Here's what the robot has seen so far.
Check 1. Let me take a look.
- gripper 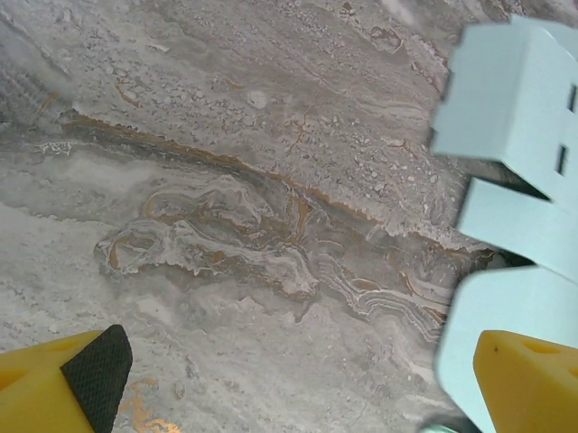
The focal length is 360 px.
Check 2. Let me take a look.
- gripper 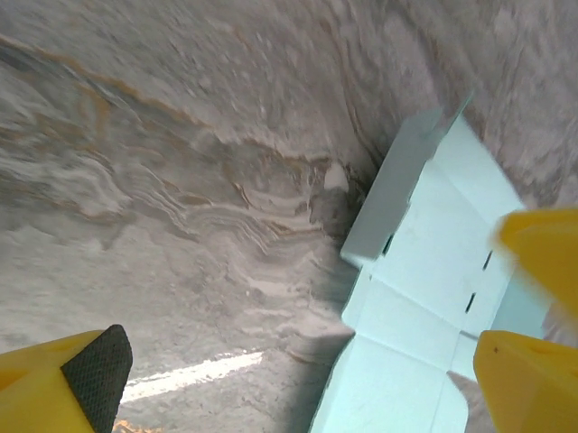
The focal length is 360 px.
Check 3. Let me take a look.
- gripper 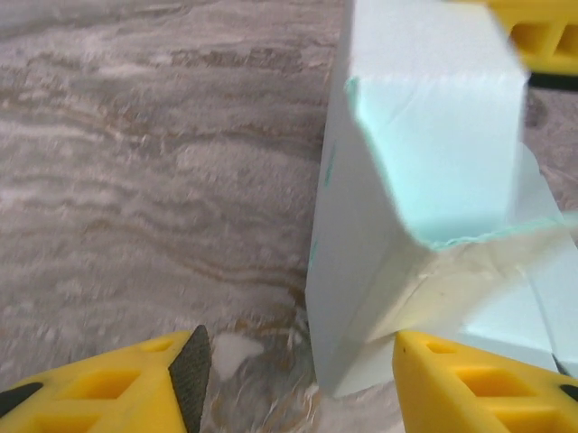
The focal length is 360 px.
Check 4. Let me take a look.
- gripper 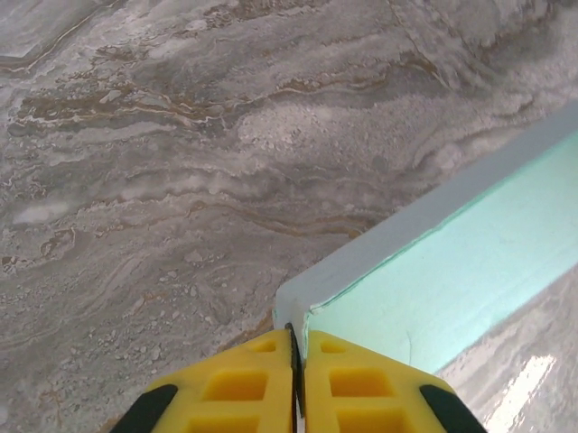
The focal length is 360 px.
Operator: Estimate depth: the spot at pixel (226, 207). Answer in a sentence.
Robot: The spot at pixel (226, 207) is at a depth of 23.0cm.
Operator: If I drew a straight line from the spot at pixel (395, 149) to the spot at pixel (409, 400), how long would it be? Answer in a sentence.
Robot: Measured point to point, the spot at pixel (395, 149) and the spot at pixel (409, 400) are 21.5cm apart.
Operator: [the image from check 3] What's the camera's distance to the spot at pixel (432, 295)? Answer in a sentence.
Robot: From where the picture was taken, the spot at pixel (432, 295) is about 7.5cm away.
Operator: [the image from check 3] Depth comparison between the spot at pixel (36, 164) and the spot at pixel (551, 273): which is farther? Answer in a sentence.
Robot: Of the spot at pixel (36, 164) and the spot at pixel (551, 273), the more remote from the camera is the spot at pixel (551, 273).
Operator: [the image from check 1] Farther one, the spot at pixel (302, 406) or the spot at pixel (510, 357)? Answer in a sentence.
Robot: As for the spot at pixel (302, 406) and the spot at pixel (510, 357), the farther away is the spot at pixel (302, 406).
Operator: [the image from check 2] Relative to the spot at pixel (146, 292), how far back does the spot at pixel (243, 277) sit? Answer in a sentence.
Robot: Along the optical axis, the spot at pixel (243, 277) is offset behind the spot at pixel (146, 292) by 3.0cm.
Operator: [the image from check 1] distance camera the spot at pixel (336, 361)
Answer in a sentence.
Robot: Along the camera's viewing axis, the spot at pixel (336, 361) is 18.2cm out.
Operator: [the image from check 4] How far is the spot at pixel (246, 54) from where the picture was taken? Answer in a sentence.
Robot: The camera depth at the spot at pixel (246, 54) is 28.0cm.
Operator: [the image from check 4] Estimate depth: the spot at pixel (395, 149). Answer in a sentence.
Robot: The depth of the spot at pixel (395, 149) is 25.1cm.
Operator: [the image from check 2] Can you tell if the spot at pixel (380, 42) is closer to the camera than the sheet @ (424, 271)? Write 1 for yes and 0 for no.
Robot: 1
